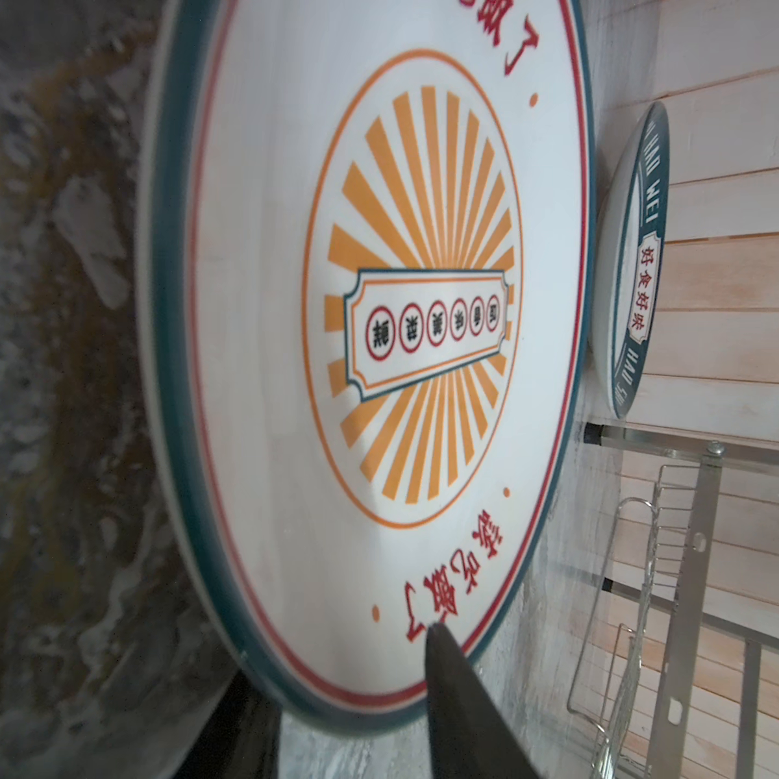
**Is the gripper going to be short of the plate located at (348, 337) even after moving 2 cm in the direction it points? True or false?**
true

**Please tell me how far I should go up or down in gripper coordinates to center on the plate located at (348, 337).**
5.4 cm up

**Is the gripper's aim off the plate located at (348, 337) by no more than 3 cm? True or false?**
false

